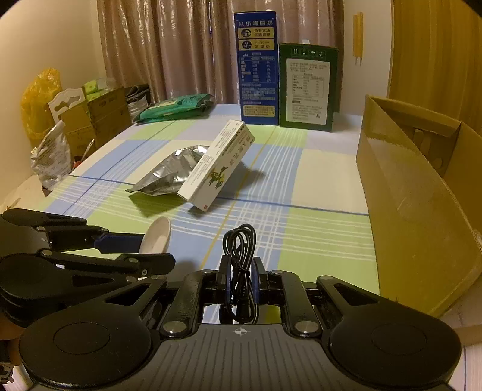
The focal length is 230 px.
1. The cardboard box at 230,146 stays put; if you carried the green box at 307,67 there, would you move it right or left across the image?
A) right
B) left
B
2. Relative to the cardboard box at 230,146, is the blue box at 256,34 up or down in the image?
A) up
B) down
A
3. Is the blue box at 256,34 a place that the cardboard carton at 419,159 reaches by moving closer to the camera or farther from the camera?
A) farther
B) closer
A
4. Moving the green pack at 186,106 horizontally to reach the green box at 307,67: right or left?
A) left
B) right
B
